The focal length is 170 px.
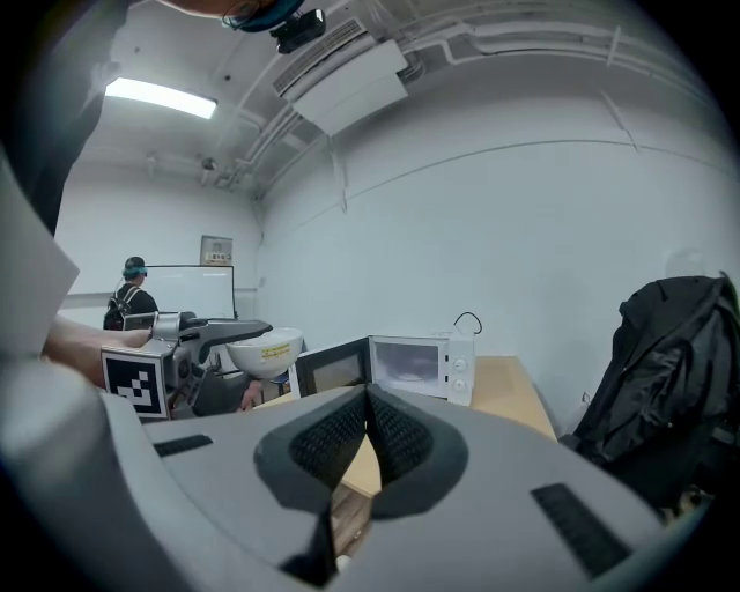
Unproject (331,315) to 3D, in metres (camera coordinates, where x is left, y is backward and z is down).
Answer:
(0.351, -1.579, 0.176)

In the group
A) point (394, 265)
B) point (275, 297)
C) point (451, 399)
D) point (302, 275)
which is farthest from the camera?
point (275, 297)

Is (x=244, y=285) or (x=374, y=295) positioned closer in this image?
(x=374, y=295)

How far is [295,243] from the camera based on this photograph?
1.879 m

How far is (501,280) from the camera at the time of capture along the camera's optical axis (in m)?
0.871

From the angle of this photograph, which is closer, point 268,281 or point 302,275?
point 302,275

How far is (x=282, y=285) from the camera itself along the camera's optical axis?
79.78 inches

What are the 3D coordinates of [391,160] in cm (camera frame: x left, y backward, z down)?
(-18.2, -122.0, -112.4)

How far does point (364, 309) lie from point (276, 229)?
175.2 cm

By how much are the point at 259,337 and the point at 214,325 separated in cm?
5.5

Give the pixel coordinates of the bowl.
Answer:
[264, 346]

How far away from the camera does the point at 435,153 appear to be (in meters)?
1.029

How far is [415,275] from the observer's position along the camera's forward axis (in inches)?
45.46

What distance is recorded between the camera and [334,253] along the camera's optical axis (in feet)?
5.063

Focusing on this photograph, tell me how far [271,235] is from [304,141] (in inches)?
51.76

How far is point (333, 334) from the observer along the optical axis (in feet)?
5.148

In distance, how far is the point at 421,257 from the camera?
3.707 ft

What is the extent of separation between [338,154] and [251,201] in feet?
5.567
